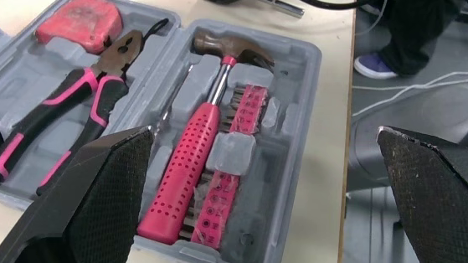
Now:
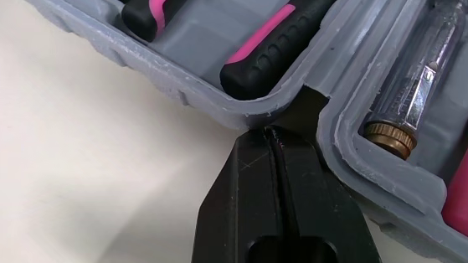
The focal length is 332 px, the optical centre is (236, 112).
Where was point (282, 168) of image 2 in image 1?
on the gripper
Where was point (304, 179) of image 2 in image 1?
on the gripper
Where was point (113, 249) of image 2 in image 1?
out of view
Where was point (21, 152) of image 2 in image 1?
out of view
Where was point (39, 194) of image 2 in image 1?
out of view
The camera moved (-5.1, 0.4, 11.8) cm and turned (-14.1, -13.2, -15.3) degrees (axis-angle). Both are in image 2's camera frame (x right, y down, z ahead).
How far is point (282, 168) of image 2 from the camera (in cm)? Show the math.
Match in image 1: it moves with the camera, so can't triangulate
Depth by eye ≈ 7.3 cm
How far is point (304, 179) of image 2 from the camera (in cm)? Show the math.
Match in image 1: it moves with the camera, so can't triangulate
Depth by eye ≈ 6.8 cm
